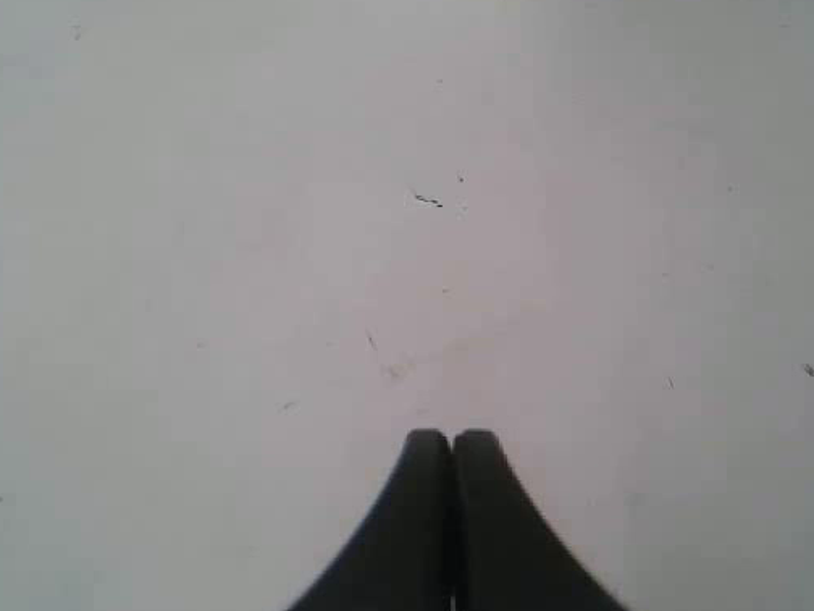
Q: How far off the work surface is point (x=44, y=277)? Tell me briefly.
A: It's 0 mm up.
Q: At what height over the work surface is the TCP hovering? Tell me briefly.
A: The tips are 101 mm up.
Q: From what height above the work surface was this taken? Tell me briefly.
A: The camera is at 211 mm.
